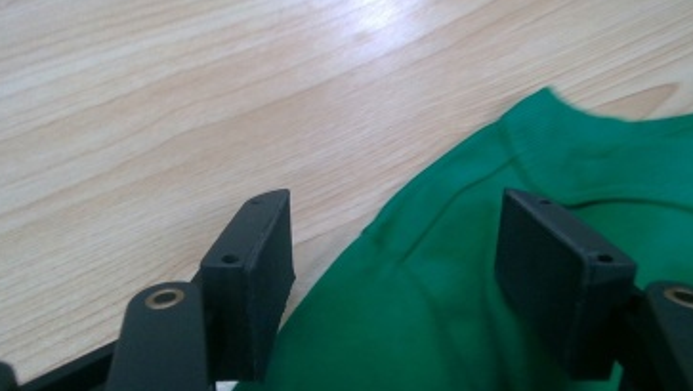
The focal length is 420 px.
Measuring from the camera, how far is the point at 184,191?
13.0 cm

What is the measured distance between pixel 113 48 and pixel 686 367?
0.188m

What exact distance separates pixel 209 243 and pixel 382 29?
109 millimetres

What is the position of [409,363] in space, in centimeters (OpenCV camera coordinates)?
(1.5, 4.0, 9.8)

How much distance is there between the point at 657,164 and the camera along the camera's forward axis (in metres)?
0.125

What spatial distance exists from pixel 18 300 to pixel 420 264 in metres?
0.110

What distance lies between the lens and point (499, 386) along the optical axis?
9.4 centimetres

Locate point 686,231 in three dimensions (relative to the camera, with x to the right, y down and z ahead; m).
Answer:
(0.091, 0.010, 0.109)

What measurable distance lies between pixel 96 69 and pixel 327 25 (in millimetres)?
89

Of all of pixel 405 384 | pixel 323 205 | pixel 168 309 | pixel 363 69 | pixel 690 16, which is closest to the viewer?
pixel 168 309

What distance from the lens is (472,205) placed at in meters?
0.111

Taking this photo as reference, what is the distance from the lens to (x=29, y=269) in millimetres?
117

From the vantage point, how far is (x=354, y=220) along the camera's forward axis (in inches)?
4.98

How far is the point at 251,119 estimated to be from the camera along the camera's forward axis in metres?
0.145

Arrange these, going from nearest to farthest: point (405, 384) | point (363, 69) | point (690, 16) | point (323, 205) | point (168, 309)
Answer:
1. point (168, 309)
2. point (405, 384)
3. point (323, 205)
4. point (363, 69)
5. point (690, 16)

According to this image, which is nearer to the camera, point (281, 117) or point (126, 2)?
point (281, 117)

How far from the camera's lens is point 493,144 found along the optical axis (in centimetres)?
13.9

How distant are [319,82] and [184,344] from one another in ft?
0.381

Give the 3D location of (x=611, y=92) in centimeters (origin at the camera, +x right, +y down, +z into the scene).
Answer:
(10.1, -3.9, 15.5)

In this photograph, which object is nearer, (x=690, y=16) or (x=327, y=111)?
(x=327, y=111)

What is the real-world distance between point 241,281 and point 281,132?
3.22 inches

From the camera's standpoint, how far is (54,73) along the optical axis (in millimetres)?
153

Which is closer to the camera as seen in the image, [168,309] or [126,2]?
[168,309]
